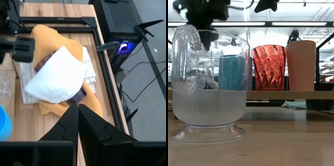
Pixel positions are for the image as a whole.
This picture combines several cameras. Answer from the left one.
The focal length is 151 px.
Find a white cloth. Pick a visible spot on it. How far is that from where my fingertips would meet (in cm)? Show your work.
Where the fingertips would meet: pixel (79, 109), depth: about 10.9 cm
White cloth: pixel (57, 76), depth: about 41.0 cm
Forward = object depth - fingertip depth = 41.0 - 10.9 = 30.1 cm
Right of the fingertips: about -3.0 cm
Down from the fingertips: about -3.9 cm
Total distance = sqrt(forward^2 + right^2 + down^2) = sqrt(30.1^2 + (-3.0)^2 + (-3.9)^2) = 30.5 cm
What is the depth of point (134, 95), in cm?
152.3
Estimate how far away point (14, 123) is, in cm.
44.3
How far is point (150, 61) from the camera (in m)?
1.759
